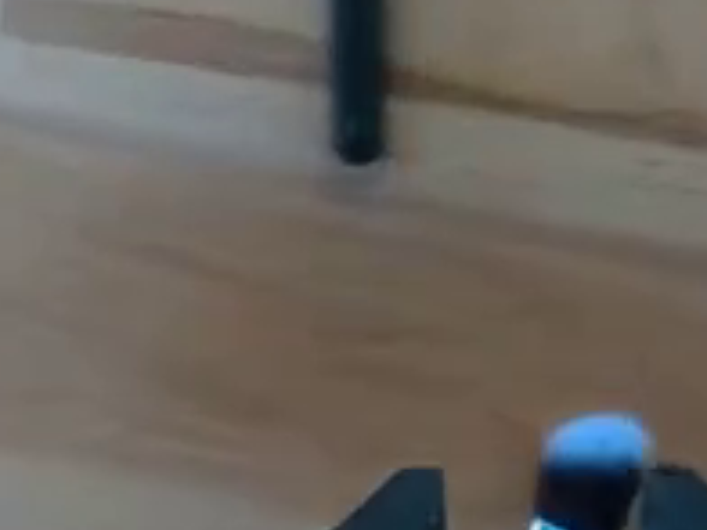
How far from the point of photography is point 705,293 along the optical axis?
0.369 feet

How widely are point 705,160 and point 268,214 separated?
0.143 ft

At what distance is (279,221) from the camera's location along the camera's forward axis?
12.0cm

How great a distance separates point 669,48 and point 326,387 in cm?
4.8

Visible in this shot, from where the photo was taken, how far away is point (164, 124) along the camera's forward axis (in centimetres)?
12.1

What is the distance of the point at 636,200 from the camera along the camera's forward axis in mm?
112

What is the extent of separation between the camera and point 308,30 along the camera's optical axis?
11.6 centimetres

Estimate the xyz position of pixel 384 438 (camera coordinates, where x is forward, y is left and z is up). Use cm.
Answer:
(12.2, -0.4, -1.8)

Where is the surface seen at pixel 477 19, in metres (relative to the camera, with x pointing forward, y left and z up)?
(0.113, -0.012, 0.024)

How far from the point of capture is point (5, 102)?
124mm

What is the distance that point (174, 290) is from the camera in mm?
124

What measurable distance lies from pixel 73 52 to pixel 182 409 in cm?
3.8

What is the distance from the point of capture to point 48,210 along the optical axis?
12.5 centimetres

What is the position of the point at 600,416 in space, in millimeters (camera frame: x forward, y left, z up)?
(116, -25, -15)

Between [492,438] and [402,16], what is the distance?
0.043 metres

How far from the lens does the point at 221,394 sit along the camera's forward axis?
0.125 metres

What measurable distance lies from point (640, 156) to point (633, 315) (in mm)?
16
